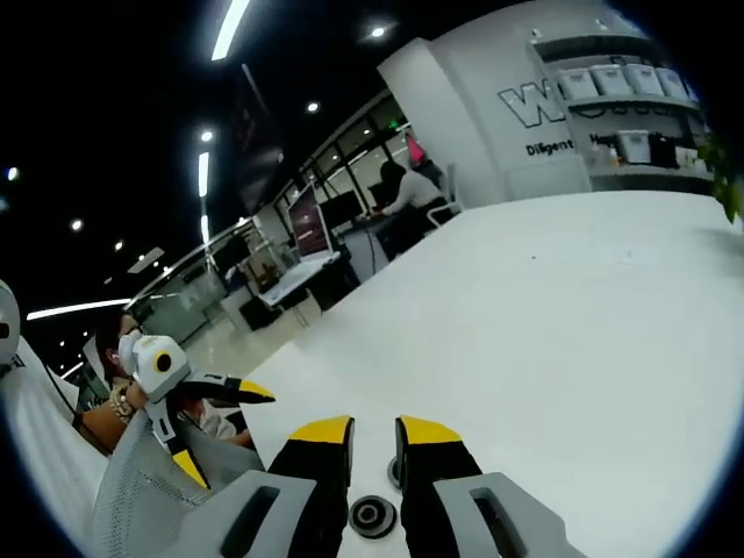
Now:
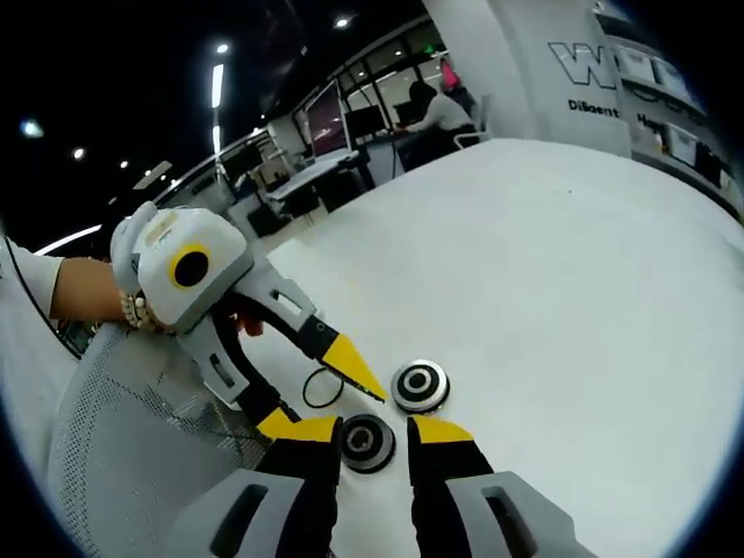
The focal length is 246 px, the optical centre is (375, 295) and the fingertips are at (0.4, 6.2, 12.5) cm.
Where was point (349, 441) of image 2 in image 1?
[359, 514]
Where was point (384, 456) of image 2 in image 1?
[387, 525]
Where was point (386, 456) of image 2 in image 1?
[389, 525]
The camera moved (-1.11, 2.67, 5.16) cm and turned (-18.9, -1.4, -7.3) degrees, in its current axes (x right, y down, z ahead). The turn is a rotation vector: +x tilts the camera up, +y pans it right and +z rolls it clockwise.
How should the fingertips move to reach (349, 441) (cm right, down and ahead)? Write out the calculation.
Match in image 1: (359, 514)
Lens distortion: too large to triangulate
Depth by eye ≈ 14.7 cm
Right of the camera ≈ -1.8 cm
Down from the camera ≈ 9.9 cm
From the fingertips = (right, down, depth) - fingertips = (-1.8, 9.9, 14.7) - (0.4, 6.2, 12.5) = (-2.2, 3.7, 2.2) cm
Would closing now pinch that exact spot? no
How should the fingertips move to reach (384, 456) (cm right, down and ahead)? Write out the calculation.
Match in image 1: (387, 525)
Lens distortion: too large to triangulate
Depth by eye ≈ 13.4 cm
Right of the camera ≈ 0.6 cm
Down from the camera ≈ 10.3 cm
From the fingertips = (right, down, depth) - fingertips = (0.6, 10.3, 13.4) - (0.4, 6.2, 12.5) = (0.2, 4.1, 0.9) cm
Would closing now pinch that exact spot? no
